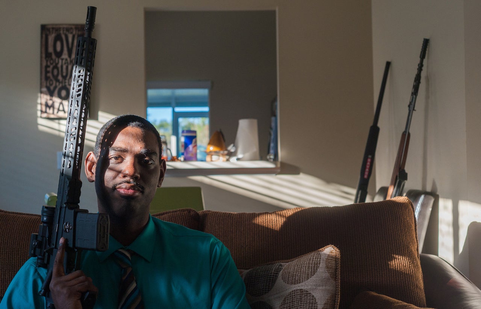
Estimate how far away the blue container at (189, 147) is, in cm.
381.8
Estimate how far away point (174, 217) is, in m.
1.481
